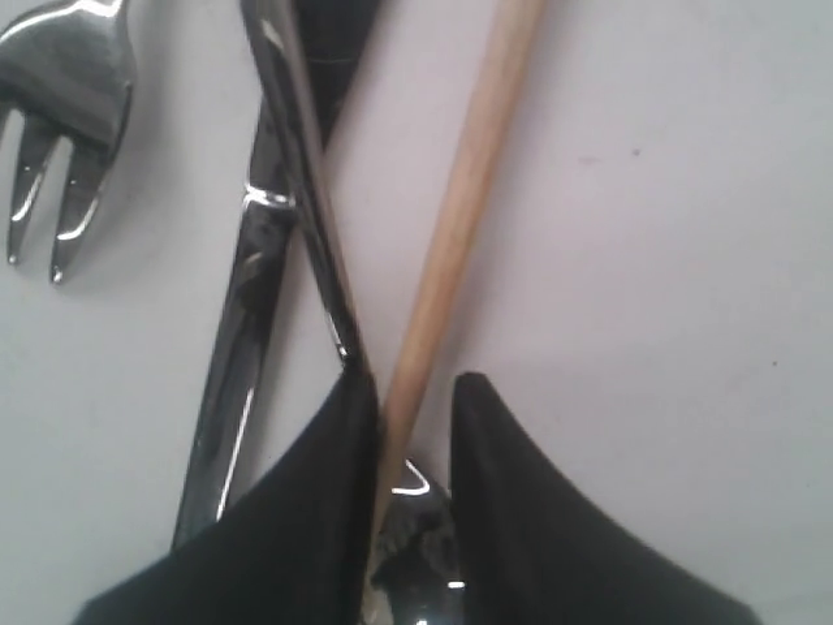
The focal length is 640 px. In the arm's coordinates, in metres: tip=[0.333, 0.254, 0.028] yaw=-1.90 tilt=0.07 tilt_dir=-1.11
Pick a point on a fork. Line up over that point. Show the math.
Fork: at (68, 64)
Where the gripper would land: (406, 409)
Offset right in the image ≈ -0.058 m
Offset up in the image ≈ 0.069 m
Image right, in the arm's axes = (cos(yaw), sin(yaw)) = (cos(-1.90), sin(-1.90)) = (-0.323, -0.946)
Image up, in the arm's axes = (-sin(yaw), cos(yaw)) = (0.946, -0.323)
Move = offset right × image right + offset up × image up = -0.058 × (-0.323, -0.946) + 0.069 × (0.946, -0.323) = (0.084, 0.033) m
New position = tip + move = (0.333, 0.254) + (0.084, 0.033) = (0.417, 0.287) m
Length of the move = √(0.084² + 0.033²) = 0.090 m
Lined up before the move (within 0.02 m)? 0.090 ≥ 0.02, so no
